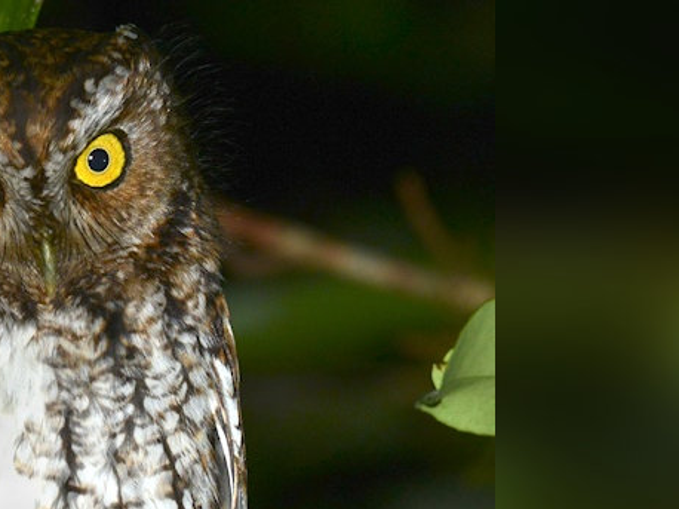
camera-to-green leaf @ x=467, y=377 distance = 51.2 cm
